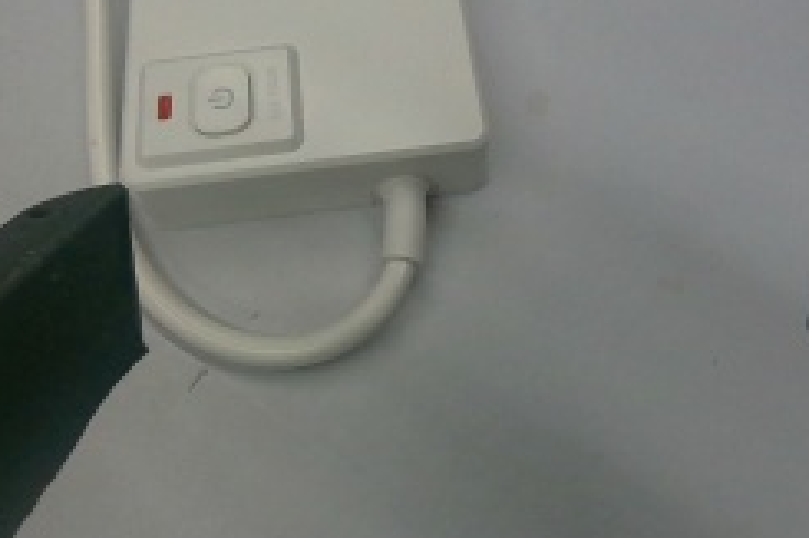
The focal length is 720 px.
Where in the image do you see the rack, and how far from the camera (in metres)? Rack not found
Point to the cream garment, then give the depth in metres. Not in the image
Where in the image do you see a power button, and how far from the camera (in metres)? column 219, row 100, 0.169 m
